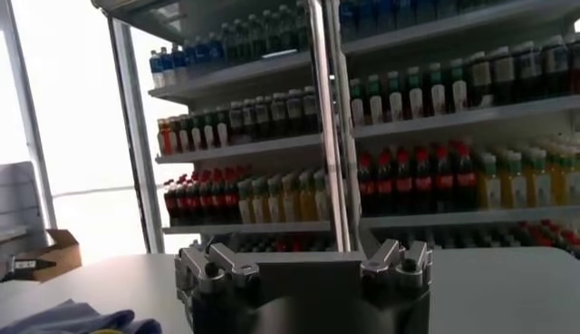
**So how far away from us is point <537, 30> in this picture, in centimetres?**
123.6 centimetres

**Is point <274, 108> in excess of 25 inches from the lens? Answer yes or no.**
yes

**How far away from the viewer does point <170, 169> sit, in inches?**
89.2 inches

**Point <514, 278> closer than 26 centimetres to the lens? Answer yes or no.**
no

